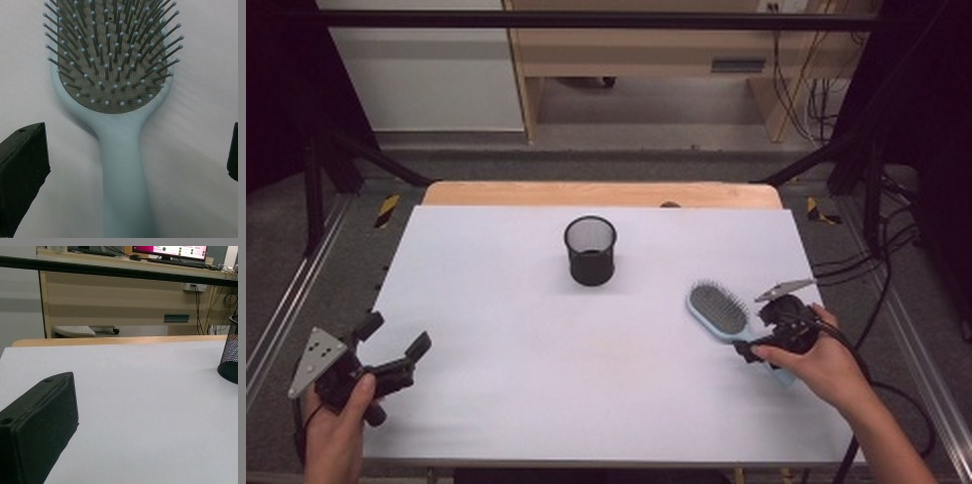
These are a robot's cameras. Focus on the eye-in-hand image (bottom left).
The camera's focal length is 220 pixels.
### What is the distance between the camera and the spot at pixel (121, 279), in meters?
The depth is 1.422 meters.

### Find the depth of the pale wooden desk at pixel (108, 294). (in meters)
Approximately 1.457 meters.

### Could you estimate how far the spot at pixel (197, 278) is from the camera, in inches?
About 47.1 inches from the camera.

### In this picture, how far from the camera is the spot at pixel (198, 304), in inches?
64.0 inches, roughly.

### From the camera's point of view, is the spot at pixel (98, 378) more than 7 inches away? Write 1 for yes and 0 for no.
1

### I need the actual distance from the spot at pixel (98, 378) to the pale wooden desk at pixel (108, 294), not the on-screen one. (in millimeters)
approx 1208 millimeters

